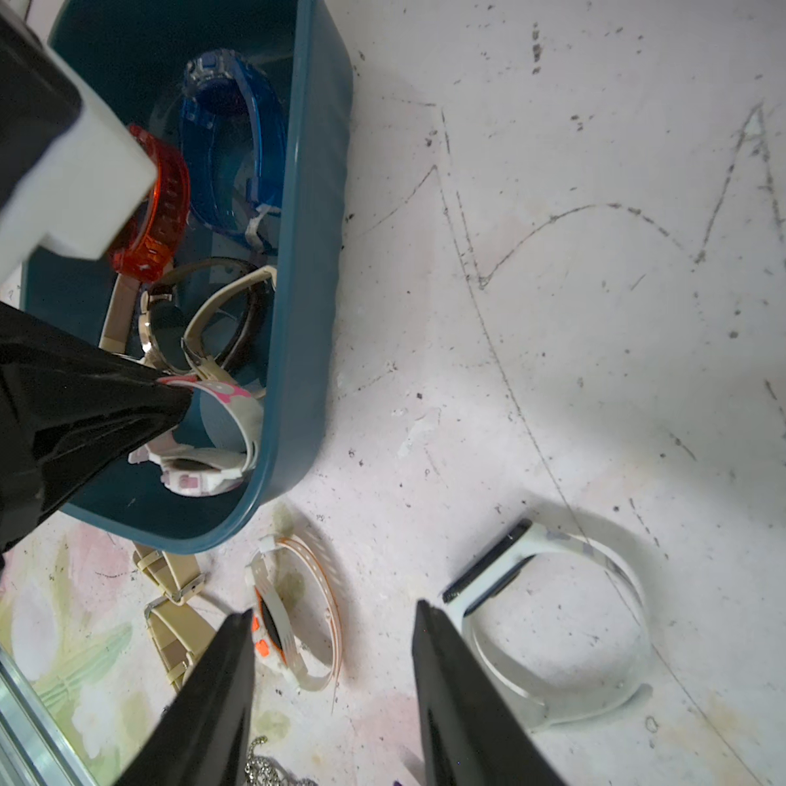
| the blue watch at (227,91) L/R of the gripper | Left. |
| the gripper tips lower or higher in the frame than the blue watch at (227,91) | Lower. |
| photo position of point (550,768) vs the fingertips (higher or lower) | Lower. |
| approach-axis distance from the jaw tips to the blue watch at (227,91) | 19 centimetres. |
